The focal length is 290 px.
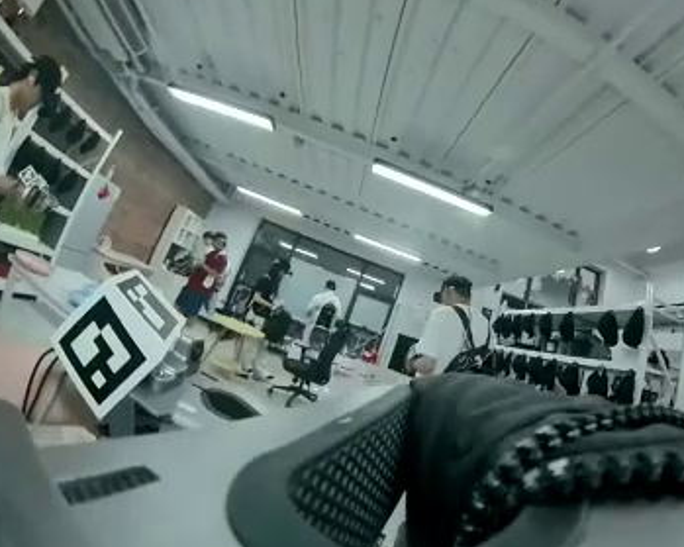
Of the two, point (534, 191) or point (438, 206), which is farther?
point (438, 206)

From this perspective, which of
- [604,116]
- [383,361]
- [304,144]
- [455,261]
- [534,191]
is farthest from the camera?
[383,361]

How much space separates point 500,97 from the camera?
5.146 ft

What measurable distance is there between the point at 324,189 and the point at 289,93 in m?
1.997

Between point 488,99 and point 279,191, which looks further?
point 279,191

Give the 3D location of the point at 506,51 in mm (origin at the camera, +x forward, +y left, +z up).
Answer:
(1241, -882, 1287)

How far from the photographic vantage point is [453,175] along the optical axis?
2751 mm

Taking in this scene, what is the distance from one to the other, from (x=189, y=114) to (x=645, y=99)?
4.930 m

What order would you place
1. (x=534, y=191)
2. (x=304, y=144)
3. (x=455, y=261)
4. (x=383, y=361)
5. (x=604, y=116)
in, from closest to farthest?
(x=604, y=116) < (x=534, y=191) < (x=304, y=144) < (x=455, y=261) < (x=383, y=361)

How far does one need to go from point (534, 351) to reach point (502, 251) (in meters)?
2.157

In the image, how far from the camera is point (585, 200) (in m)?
2.080

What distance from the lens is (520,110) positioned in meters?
1.586

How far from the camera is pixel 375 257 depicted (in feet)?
18.549

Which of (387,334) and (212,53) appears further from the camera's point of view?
(387,334)

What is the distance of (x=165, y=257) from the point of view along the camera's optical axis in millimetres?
5283

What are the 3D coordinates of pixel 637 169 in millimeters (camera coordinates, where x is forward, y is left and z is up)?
(1415, -2179, 759)

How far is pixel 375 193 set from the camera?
3.944 m

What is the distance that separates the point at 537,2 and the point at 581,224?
2486 mm

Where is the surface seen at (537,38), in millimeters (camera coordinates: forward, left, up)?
(1052, -977, 1271)

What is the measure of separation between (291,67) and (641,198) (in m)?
3.287

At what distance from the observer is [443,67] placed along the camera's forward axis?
1.576 m

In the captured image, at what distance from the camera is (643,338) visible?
1223 millimetres

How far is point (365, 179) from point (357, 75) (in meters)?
1.711
